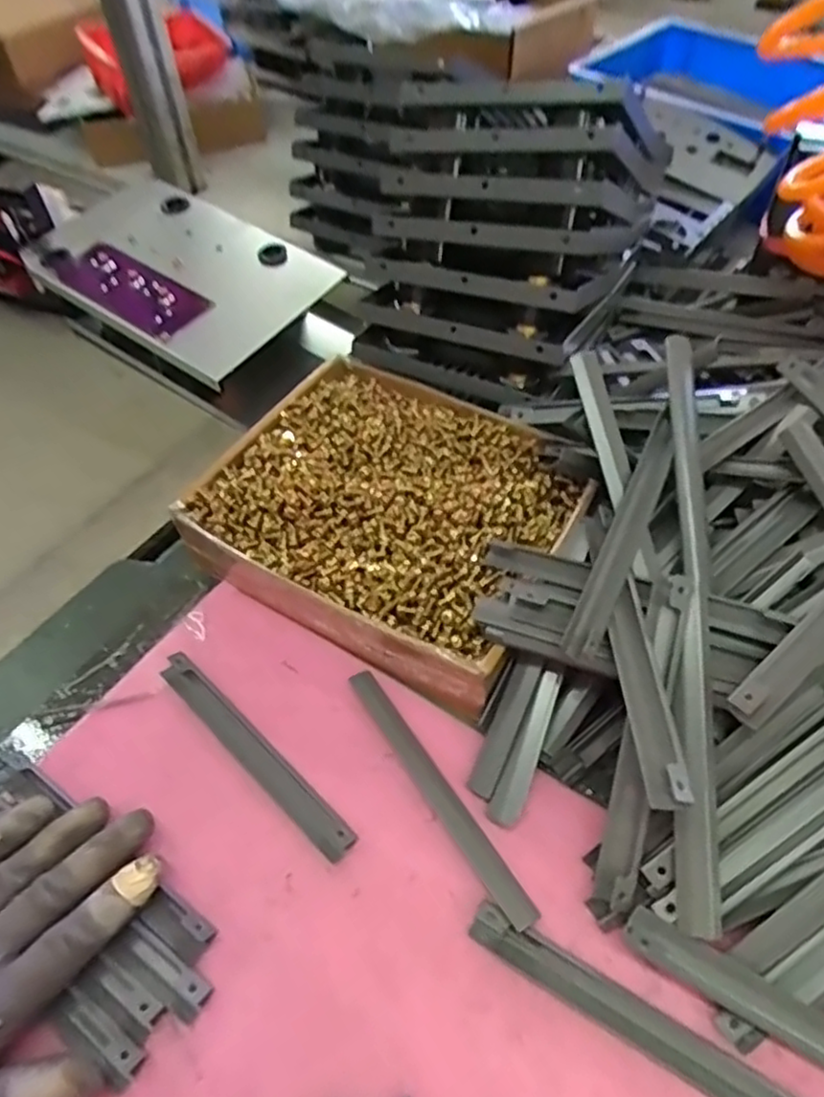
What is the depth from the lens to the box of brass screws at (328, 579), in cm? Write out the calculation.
Opposite edges: (174, 508), (490, 692)
Real size parallel to the image plane ≈ 22.5 cm
Size in the image = sqrt((490 - 174)^2 + (692 - 508)^2) = 366 px
Focal length ≈ 700 px
Depth = focal length * real size / size in the image = 700 * 22.5 / 366 = 43.0 cm
